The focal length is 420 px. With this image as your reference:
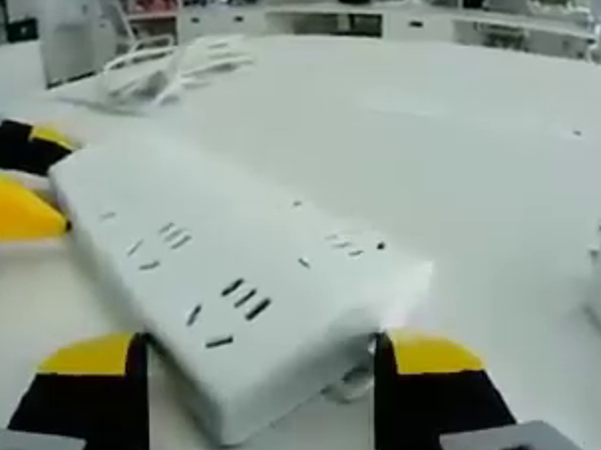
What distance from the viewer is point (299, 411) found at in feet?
0.411

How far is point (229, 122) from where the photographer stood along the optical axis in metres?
0.370

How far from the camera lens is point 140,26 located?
3.026 meters

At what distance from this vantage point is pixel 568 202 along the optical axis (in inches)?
8.98

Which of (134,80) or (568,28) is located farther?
(568,28)

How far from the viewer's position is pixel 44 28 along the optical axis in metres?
3.469

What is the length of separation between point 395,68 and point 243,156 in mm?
377

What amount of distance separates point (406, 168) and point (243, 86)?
0.294 meters

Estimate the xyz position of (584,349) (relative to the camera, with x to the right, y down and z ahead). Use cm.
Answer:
(11.1, 5.3, 13.3)

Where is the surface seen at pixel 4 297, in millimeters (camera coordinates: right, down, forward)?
(-137, 40, 162)

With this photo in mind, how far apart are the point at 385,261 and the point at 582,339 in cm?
9.2

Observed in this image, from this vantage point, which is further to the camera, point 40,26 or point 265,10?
point 40,26

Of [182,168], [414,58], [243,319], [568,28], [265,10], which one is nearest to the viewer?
[243,319]

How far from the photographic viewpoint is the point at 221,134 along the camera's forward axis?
1.133 ft

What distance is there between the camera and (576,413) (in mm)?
111

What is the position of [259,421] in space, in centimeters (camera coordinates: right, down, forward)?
(-1.0, 5.7, 11.2)

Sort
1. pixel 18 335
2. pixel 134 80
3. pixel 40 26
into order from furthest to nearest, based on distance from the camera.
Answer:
1. pixel 40 26
2. pixel 134 80
3. pixel 18 335

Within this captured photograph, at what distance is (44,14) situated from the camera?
11.175ft

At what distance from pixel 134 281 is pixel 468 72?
0.568 meters

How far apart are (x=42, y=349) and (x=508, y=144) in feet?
1.114

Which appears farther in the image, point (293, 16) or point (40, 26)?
point (40, 26)

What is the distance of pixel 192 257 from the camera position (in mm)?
150
